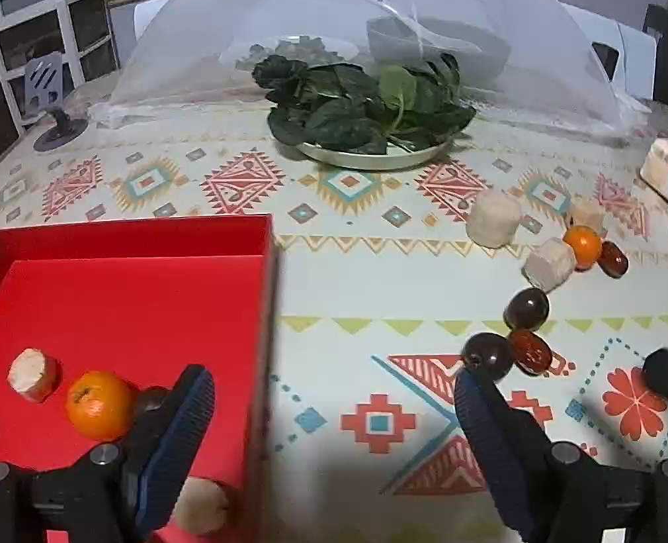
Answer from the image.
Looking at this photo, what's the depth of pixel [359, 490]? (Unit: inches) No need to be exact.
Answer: 7 inches
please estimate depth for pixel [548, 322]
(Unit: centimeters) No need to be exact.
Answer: 24 centimeters
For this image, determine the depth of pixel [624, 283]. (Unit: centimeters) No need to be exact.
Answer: 26 centimeters
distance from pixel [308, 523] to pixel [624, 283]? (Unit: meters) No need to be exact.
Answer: 0.28 meters
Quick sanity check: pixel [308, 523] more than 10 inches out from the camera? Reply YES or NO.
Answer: NO
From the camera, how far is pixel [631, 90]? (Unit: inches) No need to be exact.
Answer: 31 inches
